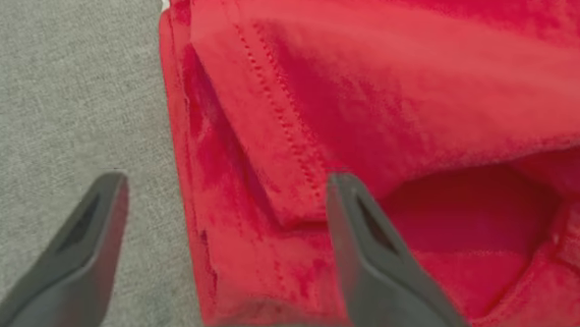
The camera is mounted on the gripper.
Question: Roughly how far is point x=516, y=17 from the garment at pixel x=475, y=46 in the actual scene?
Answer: ~26 millimetres

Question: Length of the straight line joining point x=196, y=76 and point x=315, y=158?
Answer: ~55 millimetres

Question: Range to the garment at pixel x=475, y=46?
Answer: ~160 millimetres

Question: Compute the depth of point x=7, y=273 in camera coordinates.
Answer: ~140 millimetres

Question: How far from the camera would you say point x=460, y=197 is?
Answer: ~147 millimetres

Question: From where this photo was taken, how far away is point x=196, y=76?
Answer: ~167 millimetres

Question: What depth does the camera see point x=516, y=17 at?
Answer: ~174 millimetres

